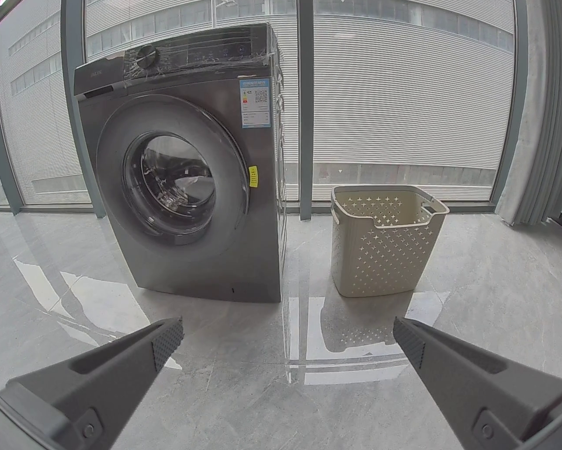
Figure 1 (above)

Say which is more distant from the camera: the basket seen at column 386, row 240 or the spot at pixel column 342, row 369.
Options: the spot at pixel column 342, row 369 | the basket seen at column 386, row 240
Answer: the basket seen at column 386, row 240
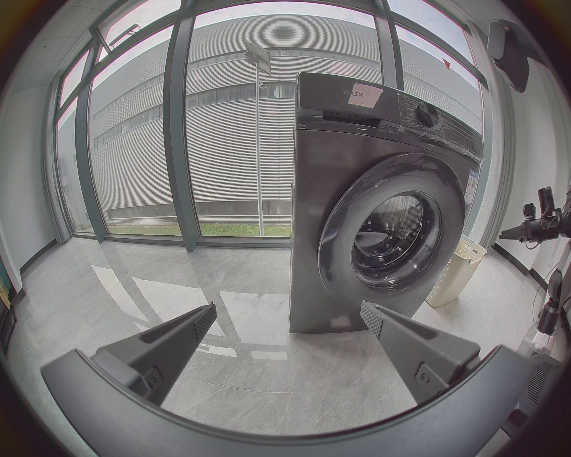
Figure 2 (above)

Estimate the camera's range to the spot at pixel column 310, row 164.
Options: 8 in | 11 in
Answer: 11 in
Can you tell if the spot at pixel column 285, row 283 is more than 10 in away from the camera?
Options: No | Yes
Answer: Yes
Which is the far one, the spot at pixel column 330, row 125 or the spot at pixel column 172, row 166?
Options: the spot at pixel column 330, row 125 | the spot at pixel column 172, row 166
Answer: the spot at pixel column 172, row 166
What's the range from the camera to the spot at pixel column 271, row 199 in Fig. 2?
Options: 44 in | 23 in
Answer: 44 in
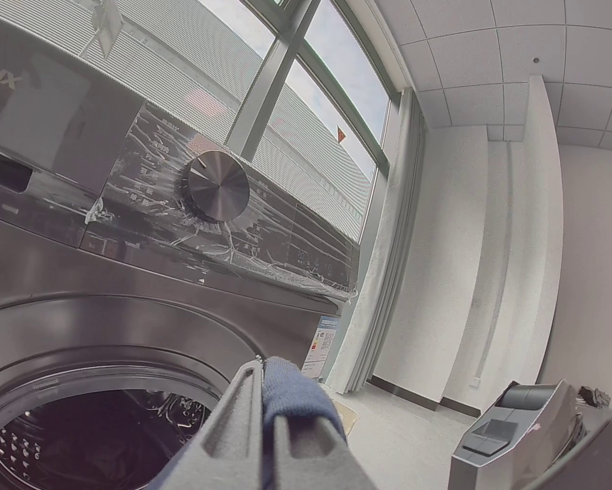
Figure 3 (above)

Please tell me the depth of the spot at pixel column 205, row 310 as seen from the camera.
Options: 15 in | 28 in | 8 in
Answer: 8 in
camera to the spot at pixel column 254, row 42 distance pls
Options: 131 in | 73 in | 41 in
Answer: 41 in
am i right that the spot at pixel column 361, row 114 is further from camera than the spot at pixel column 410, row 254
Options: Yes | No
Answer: No
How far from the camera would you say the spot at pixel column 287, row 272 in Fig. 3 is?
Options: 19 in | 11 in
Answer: 11 in
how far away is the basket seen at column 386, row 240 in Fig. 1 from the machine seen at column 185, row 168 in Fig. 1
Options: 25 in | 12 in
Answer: 25 in
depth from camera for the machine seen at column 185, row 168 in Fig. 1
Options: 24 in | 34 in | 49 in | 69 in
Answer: 24 in
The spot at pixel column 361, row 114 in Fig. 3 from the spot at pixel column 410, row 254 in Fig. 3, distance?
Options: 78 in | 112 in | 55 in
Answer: 55 in
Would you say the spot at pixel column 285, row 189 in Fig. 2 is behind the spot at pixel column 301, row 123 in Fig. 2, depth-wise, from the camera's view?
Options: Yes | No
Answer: Yes
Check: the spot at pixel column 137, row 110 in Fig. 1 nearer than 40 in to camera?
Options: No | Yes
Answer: Yes
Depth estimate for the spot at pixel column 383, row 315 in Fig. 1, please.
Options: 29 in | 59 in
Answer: 29 in
